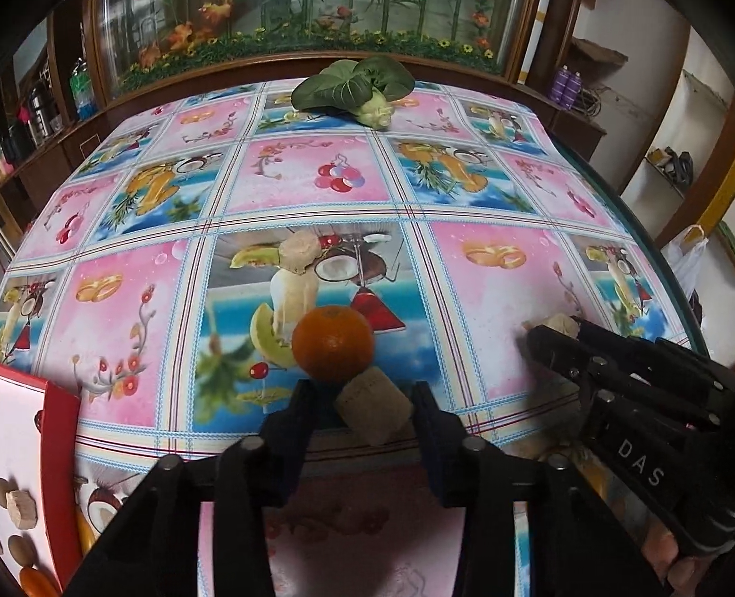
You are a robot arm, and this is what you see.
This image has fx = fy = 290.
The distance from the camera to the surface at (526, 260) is 0.193m.
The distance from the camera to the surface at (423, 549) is 0.088m.
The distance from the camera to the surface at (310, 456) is 0.109m.
